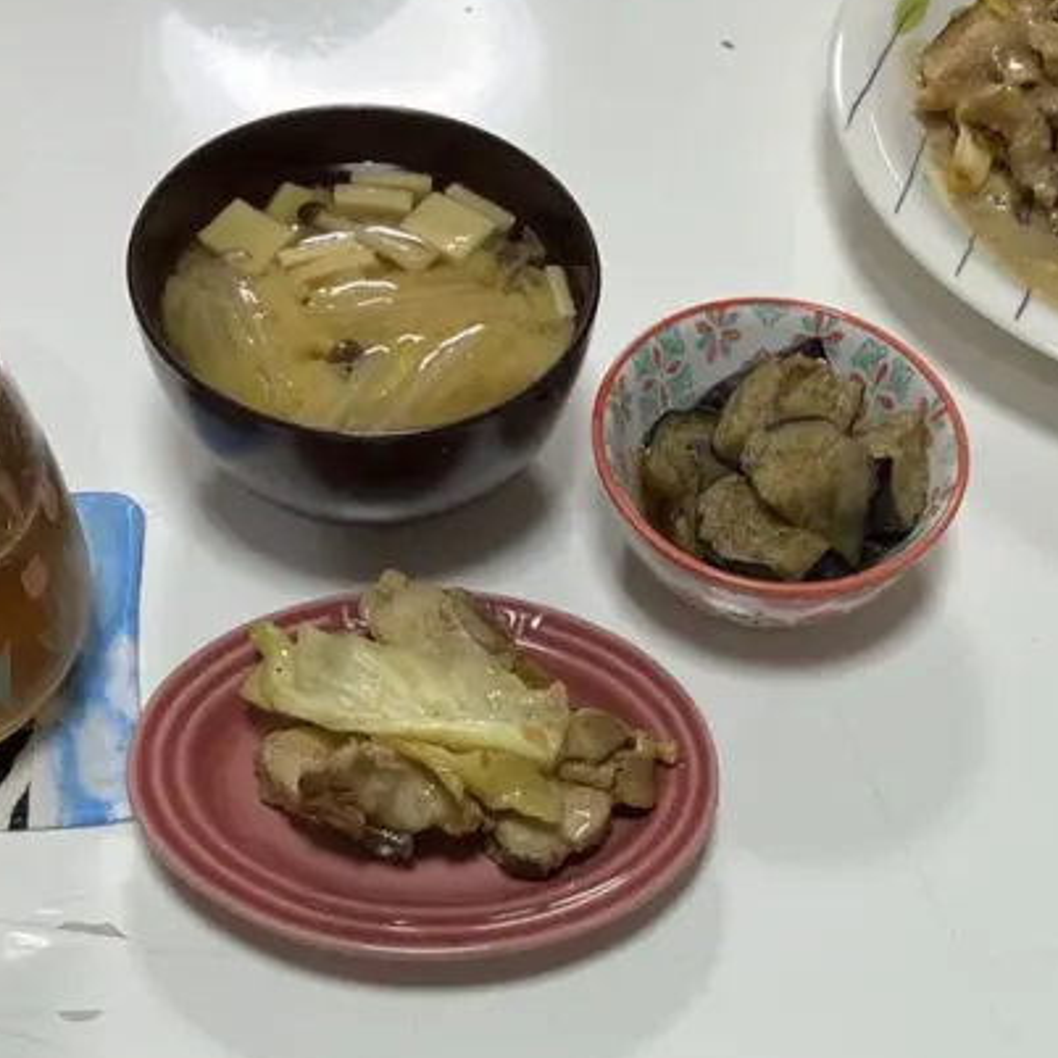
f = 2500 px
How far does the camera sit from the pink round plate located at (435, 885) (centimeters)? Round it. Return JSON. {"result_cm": 58}
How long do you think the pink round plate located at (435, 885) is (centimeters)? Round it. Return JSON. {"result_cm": 13}
